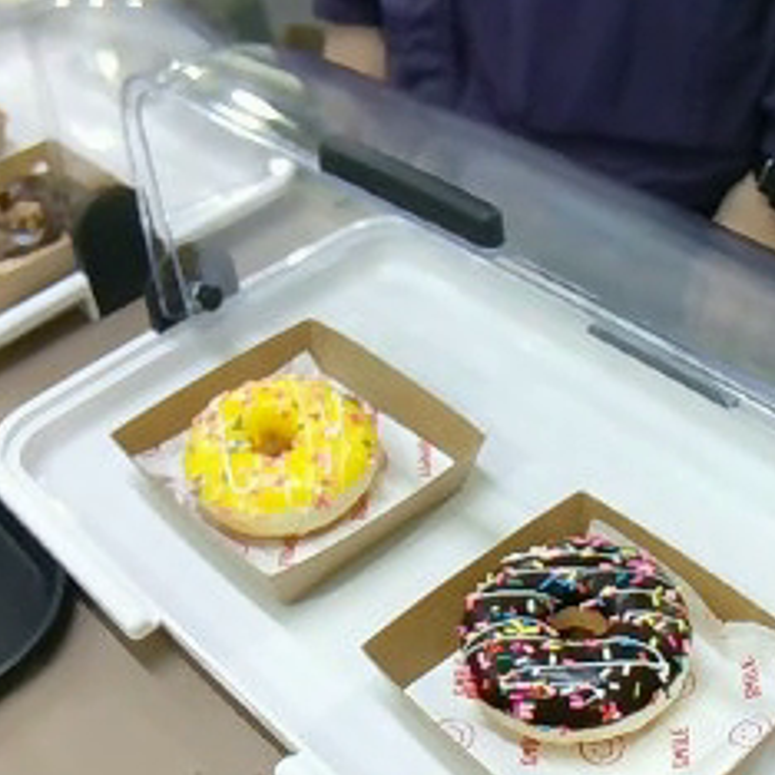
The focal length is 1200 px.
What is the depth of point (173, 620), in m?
0.50
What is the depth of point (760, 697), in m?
0.48
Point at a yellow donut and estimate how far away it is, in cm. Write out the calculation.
Pixel: (279, 458)
Endpoints: (183, 455), (382, 455)
Size in the image = 382 - 183 = 199 px
Real size ≈ 9.7 cm
Distance from the camera = focal length · real size / size in the image = 1200 · 9.7 / 199 = 58.5 cm
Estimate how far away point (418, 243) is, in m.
0.72
